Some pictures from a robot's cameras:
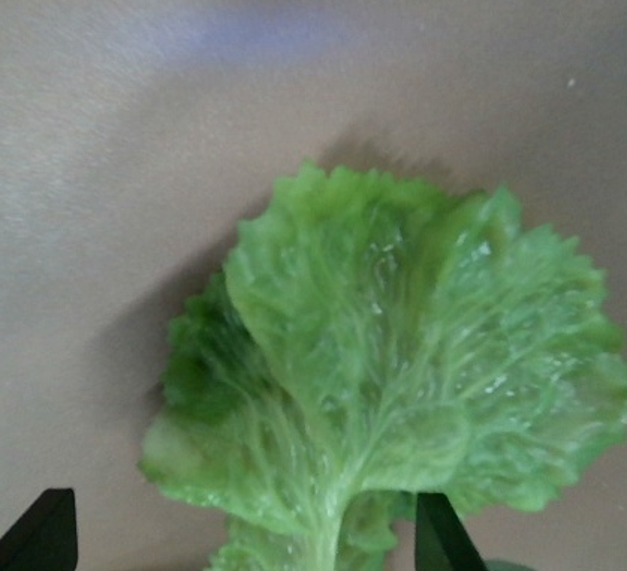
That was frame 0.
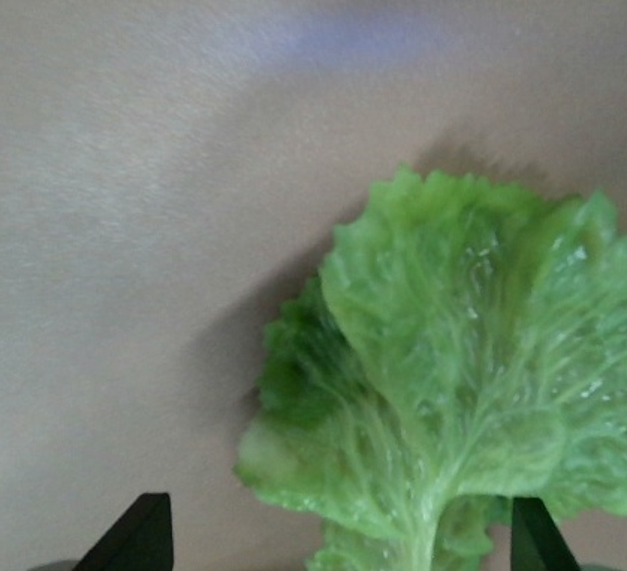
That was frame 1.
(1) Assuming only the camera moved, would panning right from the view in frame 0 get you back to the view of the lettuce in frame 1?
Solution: no
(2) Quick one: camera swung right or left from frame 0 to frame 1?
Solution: left
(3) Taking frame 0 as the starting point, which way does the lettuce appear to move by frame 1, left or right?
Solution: right
